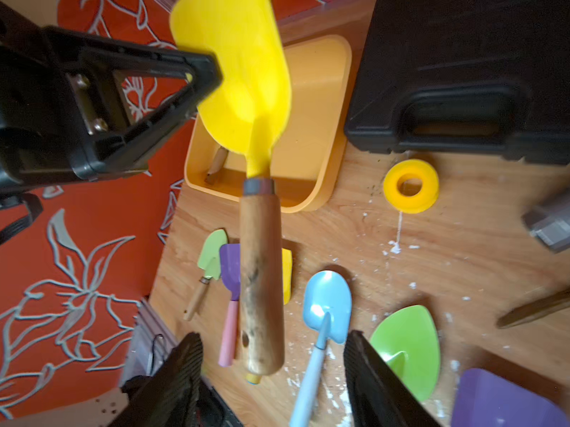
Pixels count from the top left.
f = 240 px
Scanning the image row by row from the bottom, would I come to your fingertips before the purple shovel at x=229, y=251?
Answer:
Yep
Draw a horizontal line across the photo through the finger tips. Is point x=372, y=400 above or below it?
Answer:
Below
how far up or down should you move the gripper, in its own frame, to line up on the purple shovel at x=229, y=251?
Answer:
0.195 m down
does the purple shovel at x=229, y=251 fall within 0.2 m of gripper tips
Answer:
Nope
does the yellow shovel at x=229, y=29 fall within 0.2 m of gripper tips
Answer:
Yep
